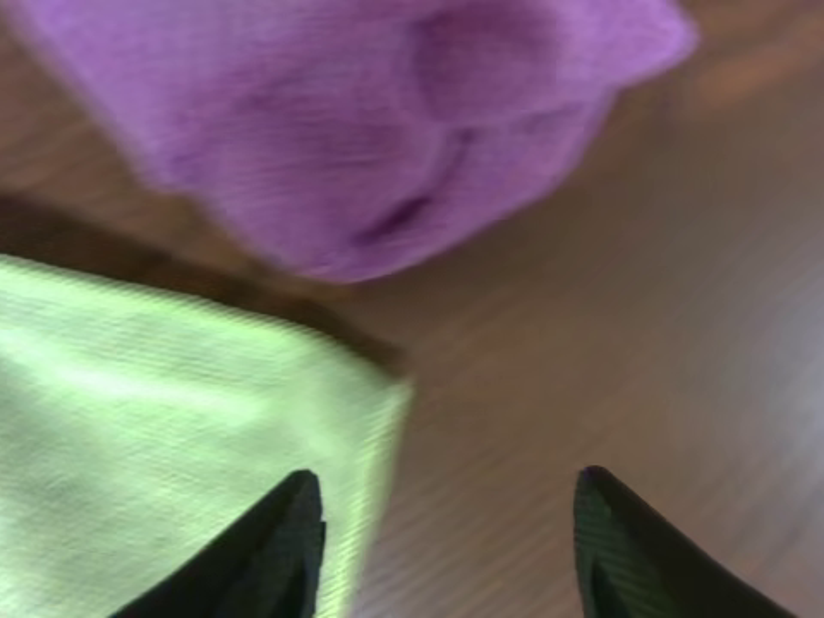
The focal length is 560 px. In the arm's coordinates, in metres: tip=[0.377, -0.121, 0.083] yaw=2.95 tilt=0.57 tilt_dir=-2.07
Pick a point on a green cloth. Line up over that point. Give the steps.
Green cloth: pixel (115, 405)
Spot straight below the gripper: (390, 442)
Gap right in the image ≈ -0.083 m
Gap up in the image ≈ 0.012 m
Image right, in the arm's axes = (cos(yaw), sin(yaw)) = (cos(2.95), sin(2.95)) = (-0.982, 0.190)
Image up, in the arm's axes = (-sin(yaw), cos(yaw)) = (-0.190, -0.982)
Move = gap right × image right + gap up × image up = -0.083 × (-0.982, 0.190) + 0.012 × (-0.190, -0.982) = (0.079, -0.028) m
Goal = tip + move = (0.377, -0.121) + (0.079, -0.028) = (0.456, -0.149) m
Length of the move = √(0.079² + (-0.028)²) = 0.084 m
Already lined up (within 0.02 m)? 0.084 ≥ 0.02, so no
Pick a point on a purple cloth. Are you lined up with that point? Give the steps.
Purple cloth: pixel (364, 122)
Spot straight below the gripper: (390, 442)
Gap right in the image ≈ -0.012 m
Gap up in the image ≈ 0.090 m
Image right, in the arm's axes = (cos(yaw), sin(yaw)) = (cos(2.95), sin(2.95)) = (-0.982, 0.190)
Image up, in the arm's axes = (-sin(yaw), cos(yaw)) = (-0.190, -0.982)
Move = gap right × image right + gap up × image up = -0.012 × (-0.982, 0.190) + 0.090 × (-0.190, -0.982) = (-0.005, -0.091) m
Goal = tip + move = (0.377, -0.121) + (-0.005, -0.091) = (0.372, -0.212) m
Length of the move = √((-0.005)² + (-0.091)²) = 0.091 m
Lined up (within 0.02 m)? 0.091 ≥ 0.02, so no
